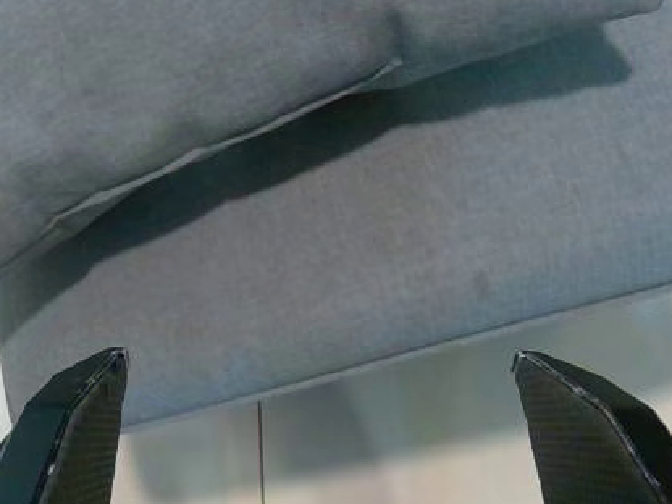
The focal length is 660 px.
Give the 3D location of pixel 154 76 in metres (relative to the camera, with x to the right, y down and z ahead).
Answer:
(-0.091, -0.087, 0.325)

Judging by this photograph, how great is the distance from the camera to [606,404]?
92 mm

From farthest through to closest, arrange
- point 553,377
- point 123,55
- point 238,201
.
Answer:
point 238,201
point 123,55
point 553,377

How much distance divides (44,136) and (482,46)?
0.23 m

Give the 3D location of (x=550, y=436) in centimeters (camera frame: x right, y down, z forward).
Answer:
(3.4, 2.9, 10.6)

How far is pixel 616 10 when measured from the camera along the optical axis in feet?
1.06

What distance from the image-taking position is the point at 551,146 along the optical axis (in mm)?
361

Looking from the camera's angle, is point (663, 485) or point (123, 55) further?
point (123, 55)

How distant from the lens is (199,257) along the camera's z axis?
397 mm

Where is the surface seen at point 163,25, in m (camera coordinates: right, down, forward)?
(-0.085, -0.112, 0.323)

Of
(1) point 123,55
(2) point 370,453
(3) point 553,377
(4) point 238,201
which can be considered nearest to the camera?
(3) point 553,377

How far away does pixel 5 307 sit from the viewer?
1.429 ft

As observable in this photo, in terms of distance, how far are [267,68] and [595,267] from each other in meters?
0.19

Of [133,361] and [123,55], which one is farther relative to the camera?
[133,361]

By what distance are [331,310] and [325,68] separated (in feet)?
0.43

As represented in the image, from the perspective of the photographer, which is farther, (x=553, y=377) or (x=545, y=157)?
(x=545, y=157)

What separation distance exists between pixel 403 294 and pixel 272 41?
0.15 metres

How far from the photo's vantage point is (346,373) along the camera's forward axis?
0.39 m

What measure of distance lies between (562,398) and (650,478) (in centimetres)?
2.2

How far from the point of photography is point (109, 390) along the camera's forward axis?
0.10 metres

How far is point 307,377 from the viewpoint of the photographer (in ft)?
1.29

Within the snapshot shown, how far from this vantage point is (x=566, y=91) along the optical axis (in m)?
0.37

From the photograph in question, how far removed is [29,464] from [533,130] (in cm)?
33.6
